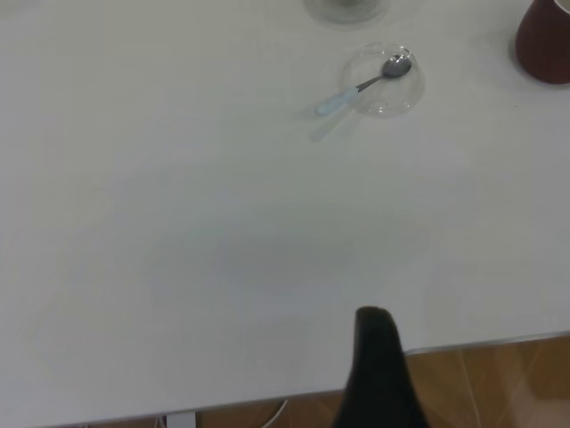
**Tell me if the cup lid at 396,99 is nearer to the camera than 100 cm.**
Yes

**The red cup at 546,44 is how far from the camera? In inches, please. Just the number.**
21.2

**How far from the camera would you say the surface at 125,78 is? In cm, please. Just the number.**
59.0

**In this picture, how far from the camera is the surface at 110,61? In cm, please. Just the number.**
60.0

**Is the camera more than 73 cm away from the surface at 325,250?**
No

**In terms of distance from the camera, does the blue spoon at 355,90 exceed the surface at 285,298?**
Yes

